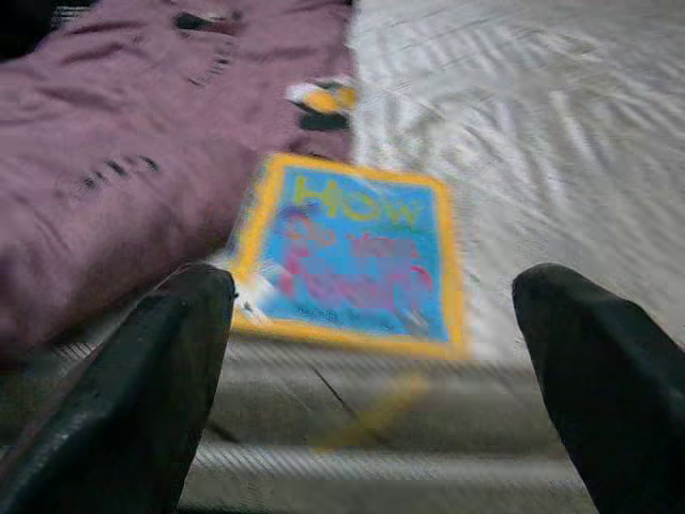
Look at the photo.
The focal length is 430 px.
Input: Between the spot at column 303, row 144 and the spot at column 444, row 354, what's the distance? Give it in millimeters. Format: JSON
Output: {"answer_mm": 240}
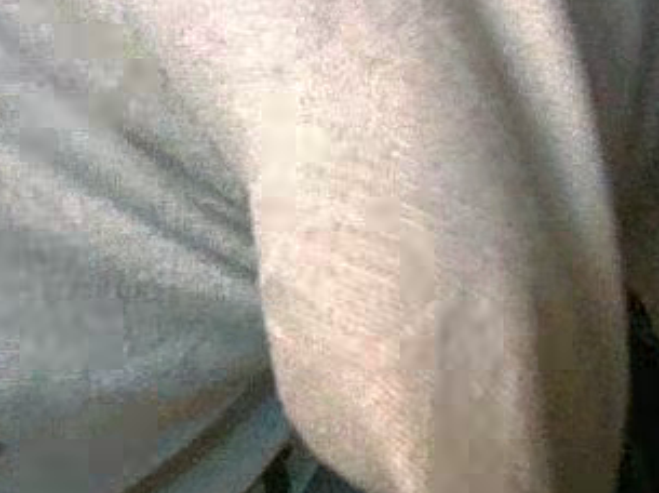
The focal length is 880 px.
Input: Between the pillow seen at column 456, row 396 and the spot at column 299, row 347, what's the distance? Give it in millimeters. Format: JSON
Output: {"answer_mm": 11}
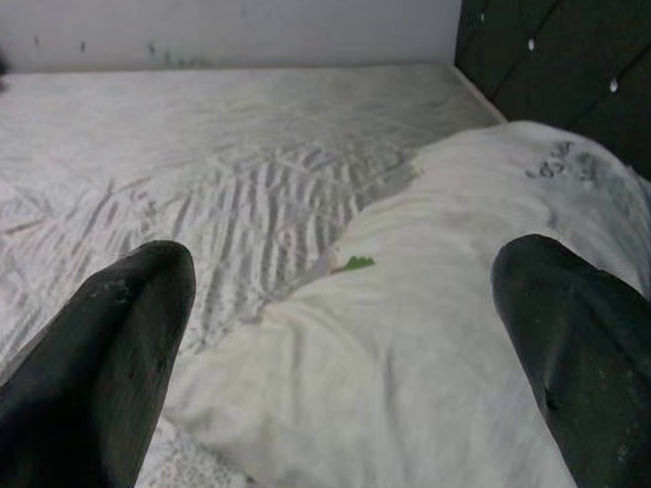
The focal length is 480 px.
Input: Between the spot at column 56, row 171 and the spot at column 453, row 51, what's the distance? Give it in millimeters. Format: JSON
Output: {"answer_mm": 1021}
